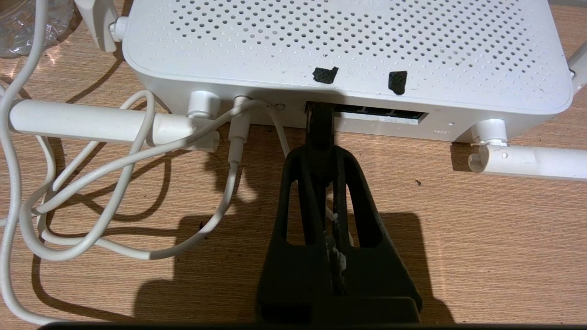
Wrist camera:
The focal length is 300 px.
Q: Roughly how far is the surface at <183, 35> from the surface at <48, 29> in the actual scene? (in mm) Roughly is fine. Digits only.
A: 88
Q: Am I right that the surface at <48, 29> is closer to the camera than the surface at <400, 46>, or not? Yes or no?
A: no
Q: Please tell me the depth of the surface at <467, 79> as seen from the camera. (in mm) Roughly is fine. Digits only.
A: 127
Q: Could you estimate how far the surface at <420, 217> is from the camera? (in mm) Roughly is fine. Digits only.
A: 144
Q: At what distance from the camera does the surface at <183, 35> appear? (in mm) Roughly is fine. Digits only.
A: 124
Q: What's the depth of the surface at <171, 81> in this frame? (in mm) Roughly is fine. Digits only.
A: 121
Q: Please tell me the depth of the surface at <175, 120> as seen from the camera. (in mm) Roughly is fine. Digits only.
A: 122
